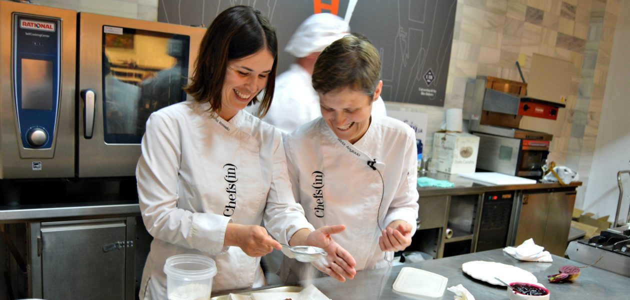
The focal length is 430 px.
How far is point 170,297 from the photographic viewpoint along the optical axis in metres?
1.19

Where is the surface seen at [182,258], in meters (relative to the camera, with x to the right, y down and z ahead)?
(-0.40, 0.32, 1.28)

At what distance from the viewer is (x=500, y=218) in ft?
12.5

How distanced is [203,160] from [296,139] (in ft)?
1.36

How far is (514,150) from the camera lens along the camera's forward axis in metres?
4.12

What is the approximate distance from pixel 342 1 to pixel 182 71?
172 centimetres

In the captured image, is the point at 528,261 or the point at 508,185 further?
the point at 508,185

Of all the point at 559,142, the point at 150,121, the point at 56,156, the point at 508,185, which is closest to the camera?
the point at 150,121

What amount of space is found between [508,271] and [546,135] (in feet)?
9.47

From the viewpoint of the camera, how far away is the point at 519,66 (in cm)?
481

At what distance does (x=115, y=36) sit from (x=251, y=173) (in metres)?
1.06

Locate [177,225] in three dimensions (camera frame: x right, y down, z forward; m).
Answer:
(-0.42, 0.23, 1.30)

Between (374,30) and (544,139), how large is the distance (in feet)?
6.66

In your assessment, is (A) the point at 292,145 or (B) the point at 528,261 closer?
(A) the point at 292,145

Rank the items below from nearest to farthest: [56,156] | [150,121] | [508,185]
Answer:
[150,121] < [56,156] < [508,185]

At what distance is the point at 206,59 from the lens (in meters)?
1.40

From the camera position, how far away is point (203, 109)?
1472 millimetres

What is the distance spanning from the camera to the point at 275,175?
1.56 meters

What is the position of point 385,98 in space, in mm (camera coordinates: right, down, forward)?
(634, -464, 3840)

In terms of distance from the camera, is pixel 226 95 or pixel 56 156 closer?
pixel 226 95

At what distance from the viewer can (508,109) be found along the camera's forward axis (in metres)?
4.21

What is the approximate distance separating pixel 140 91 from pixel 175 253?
3.39ft

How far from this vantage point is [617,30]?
567 centimetres
